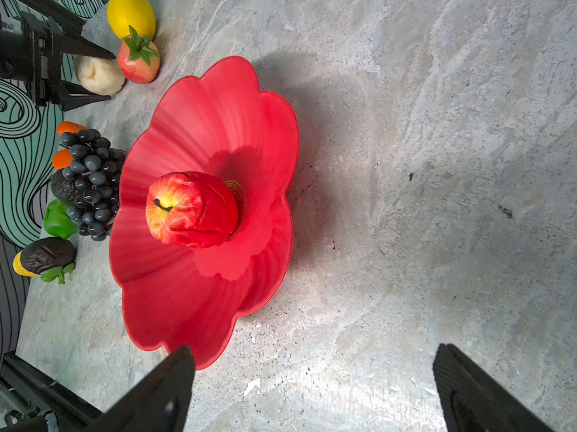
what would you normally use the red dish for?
it's normally used for holding or serving food like fruit.
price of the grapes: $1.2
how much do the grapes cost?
the grapes cost $1.2.
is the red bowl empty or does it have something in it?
it has something in it
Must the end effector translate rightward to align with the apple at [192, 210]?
Nope.
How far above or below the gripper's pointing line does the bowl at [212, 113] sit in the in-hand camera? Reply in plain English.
Aligning the fingers with the bowl at [212, 113], as seen in the wrist camera, takes a vertical move of 4.9cm up.
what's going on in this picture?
a red scalloped bowl with a red and yellow pepper- or apple-like item in it sits on a grey surface, with dark grapes and other fruit and veg beside it and black gripper parts at the edges.
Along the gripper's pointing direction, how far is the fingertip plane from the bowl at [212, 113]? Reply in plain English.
The gripper's remaining advance to be level with the bowl at [212, 113] is 23.2cm.
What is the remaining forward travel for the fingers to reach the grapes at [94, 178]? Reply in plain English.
The approach depth from the fingertips to the grapes at [94, 178] is about 27.7cm.
